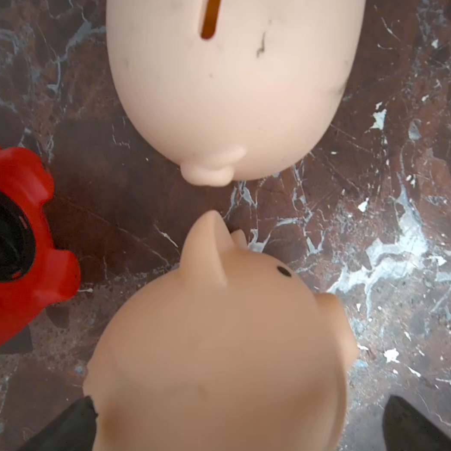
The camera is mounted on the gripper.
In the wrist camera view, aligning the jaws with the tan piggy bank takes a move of 0.6 centimeters to the left and 1.0 centimeters up.
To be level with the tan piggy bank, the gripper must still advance 0.7 centimeters.
